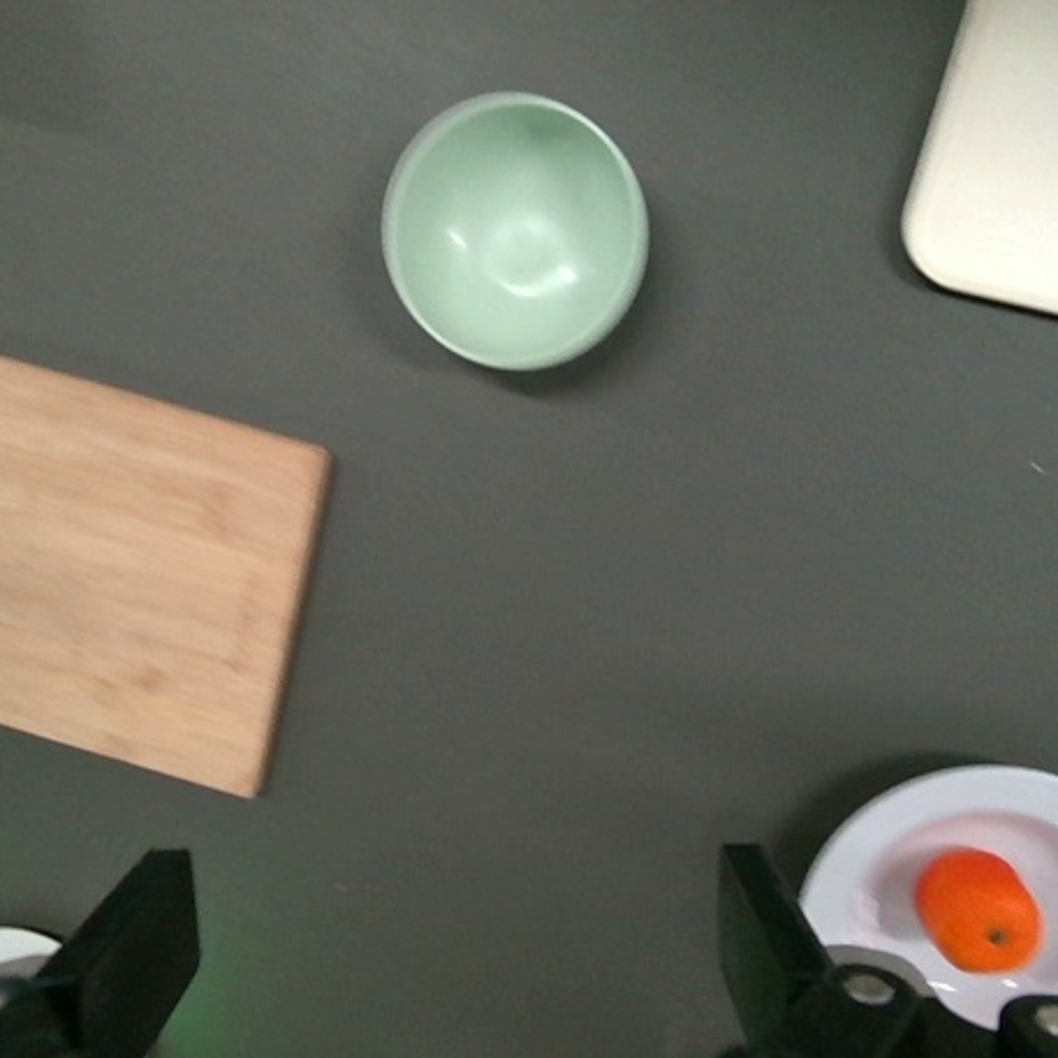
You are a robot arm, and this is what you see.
To slip past the wooden board seen at (x=59, y=556) without contact, should the gripper travel along the right or left part of the frame? right
Someone mistakenly called the smaller of these two the bigger one. Which did they call bigger, the wooden board seen at (x=59, y=556) or the orange seen at (x=975, y=904)? the orange
